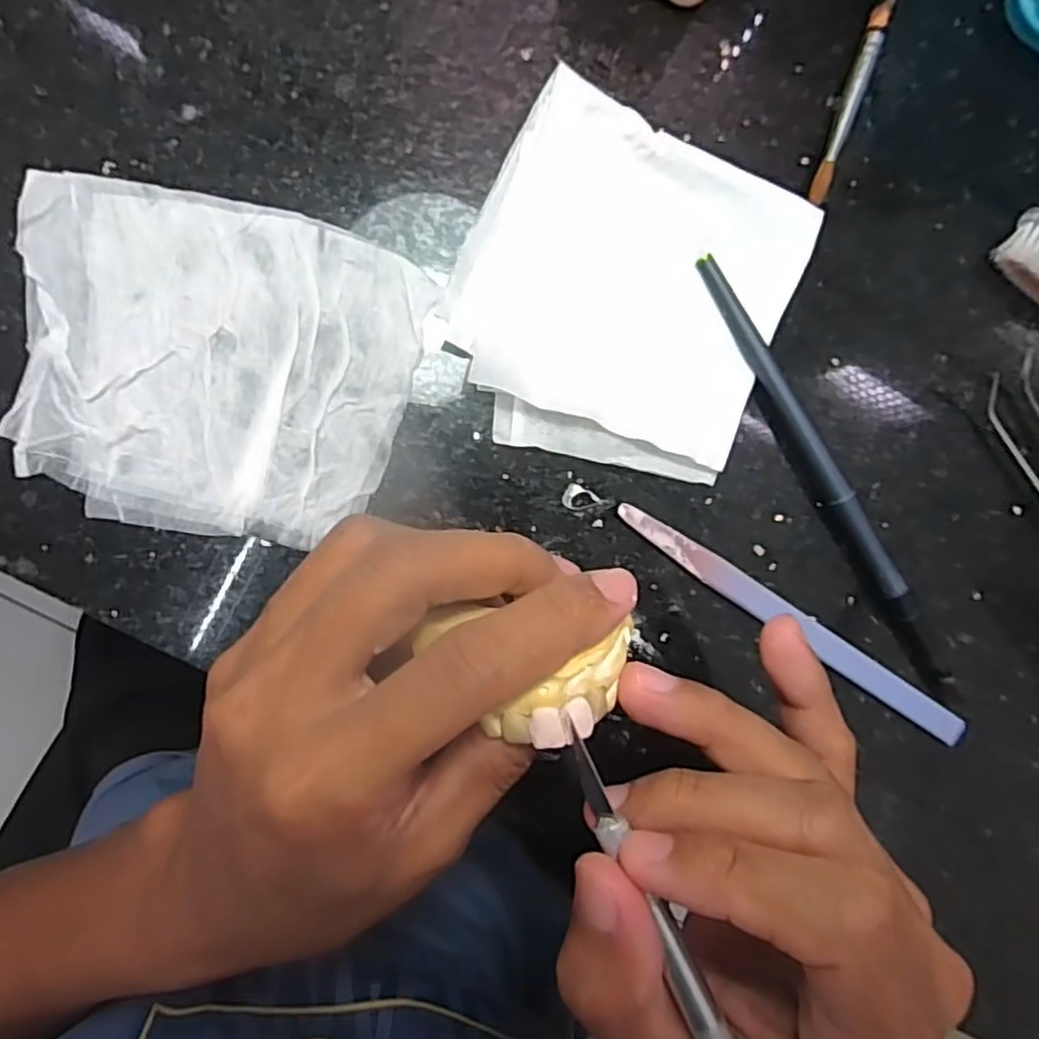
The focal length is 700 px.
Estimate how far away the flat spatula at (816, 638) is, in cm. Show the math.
Endpoints: (619, 508), (961, 737)
Real size ≈ 13.1 cm
Apparent size = sqrt((961 - 619)^2 + (737 - 508)^2) = 412 px
Depth = focal length * real size / apparent size = 700 * 13.1 / 412 = 22.3 cm
